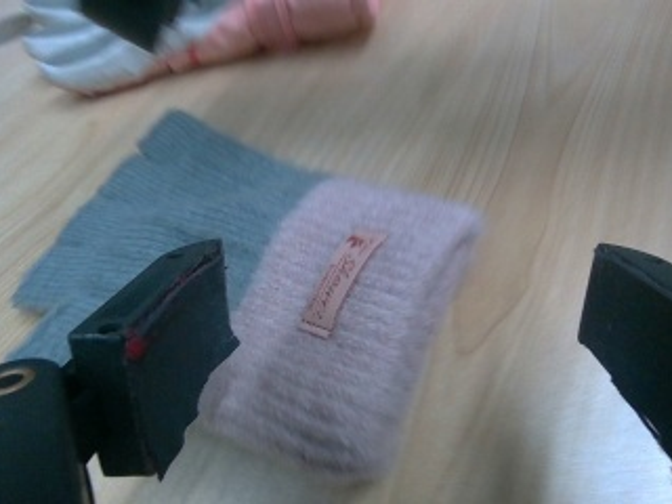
Point (x=242, y=38) sits 244mm from the camera.
The z-distance from the camera to point (x=232, y=454) is 133mm.
The z-distance from the camera to point (x=628, y=208) is 156mm.
The picture puts point (x=555, y=122) at a depth of 187mm.
